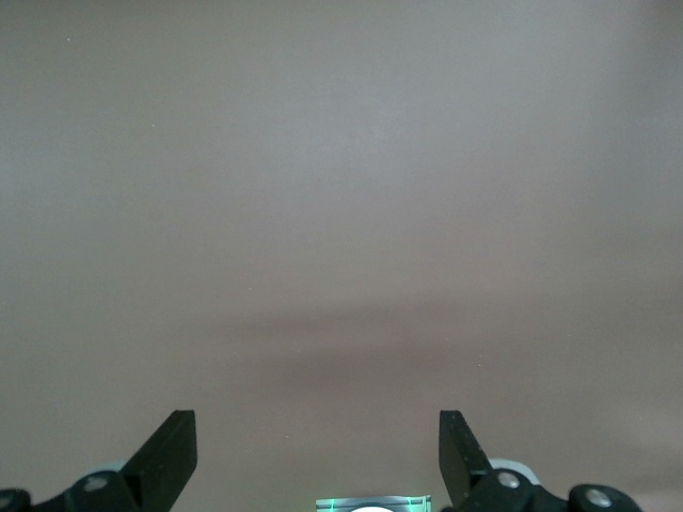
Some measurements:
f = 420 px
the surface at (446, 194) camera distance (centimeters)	62.1
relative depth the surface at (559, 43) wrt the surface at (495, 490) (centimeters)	48.3
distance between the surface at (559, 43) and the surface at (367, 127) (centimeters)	29.7
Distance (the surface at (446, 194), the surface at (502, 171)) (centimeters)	8.8
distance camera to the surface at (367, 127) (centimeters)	60.9
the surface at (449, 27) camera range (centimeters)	58.5
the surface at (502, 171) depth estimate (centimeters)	61.3
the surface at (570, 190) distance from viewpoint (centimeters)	61.5
